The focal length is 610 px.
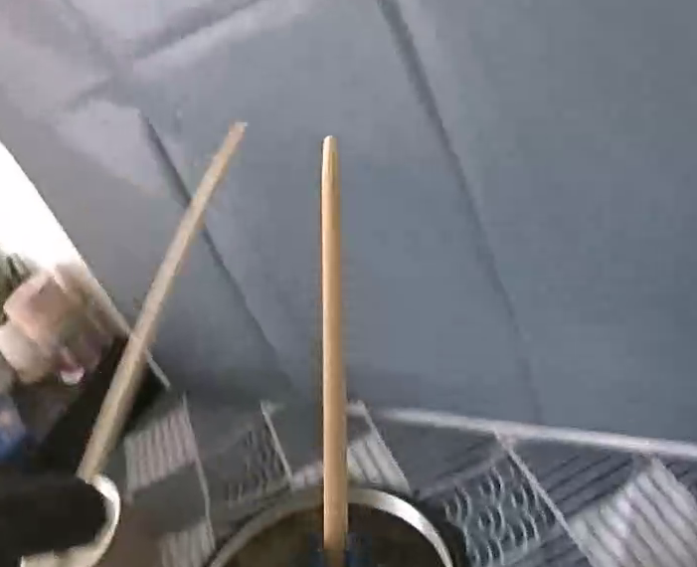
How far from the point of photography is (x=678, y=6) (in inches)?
7.81

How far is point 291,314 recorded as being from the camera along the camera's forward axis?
443 mm

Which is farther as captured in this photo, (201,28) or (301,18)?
(201,28)

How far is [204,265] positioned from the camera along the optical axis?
0.45 m

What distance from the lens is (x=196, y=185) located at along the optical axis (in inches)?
15.67

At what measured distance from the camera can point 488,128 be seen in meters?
0.28

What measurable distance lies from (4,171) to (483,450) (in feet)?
1.57

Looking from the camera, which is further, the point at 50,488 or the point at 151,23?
the point at 151,23

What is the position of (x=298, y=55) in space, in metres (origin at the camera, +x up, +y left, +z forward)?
(0.117, 0.024, 0.296)

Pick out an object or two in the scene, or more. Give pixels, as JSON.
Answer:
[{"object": "darker wooden chopstick", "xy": [332, 354]}]

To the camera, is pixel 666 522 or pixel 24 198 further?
pixel 24 198

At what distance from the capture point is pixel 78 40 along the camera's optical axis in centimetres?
35.2

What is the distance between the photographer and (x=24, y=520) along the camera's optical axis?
0.13 m

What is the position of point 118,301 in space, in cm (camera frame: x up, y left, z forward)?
(-1.2, 21.7, 55.4)

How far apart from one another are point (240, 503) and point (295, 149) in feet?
0.91

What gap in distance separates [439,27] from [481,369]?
22.2 centimetres

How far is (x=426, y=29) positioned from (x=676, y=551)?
0.31 metres

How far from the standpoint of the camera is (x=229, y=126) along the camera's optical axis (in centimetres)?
34.9
